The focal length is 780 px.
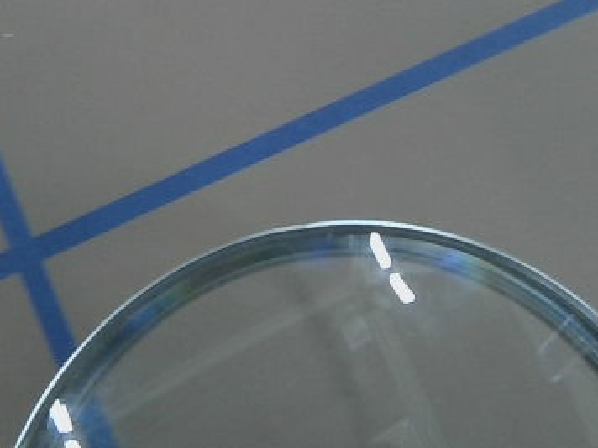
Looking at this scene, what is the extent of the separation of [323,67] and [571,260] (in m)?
0.126

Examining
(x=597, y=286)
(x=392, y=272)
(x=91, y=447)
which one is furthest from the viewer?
(x=597, y=286)

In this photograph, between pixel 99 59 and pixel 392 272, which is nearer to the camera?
pixel 392 272

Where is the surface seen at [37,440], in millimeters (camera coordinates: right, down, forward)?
(-69, 57, 210)

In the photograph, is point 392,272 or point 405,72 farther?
point 405,72

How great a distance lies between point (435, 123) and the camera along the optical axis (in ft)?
1.035

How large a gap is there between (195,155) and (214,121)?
0.016m

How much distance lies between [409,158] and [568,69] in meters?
0.077

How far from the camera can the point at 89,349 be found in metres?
0.213

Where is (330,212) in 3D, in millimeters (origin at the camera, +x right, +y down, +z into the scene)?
(12, -5, 311)

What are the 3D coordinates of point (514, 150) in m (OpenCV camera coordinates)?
(0.087, -0.030, 0.313)

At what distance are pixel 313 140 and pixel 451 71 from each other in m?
0.064

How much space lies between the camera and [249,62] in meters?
0.321

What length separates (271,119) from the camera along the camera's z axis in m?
0.317

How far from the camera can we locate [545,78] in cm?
31.7

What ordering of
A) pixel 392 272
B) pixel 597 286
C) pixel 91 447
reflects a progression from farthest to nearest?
1. pixel 597 286
2. pixel 392 272
3. pixel 91 447

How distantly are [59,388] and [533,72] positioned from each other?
21.9 cm

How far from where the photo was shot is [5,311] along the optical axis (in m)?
0.309

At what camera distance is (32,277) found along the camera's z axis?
0.311 metres

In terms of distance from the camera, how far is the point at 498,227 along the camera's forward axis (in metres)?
0.309

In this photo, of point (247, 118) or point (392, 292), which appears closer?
point (392, 292)

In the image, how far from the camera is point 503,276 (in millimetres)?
217
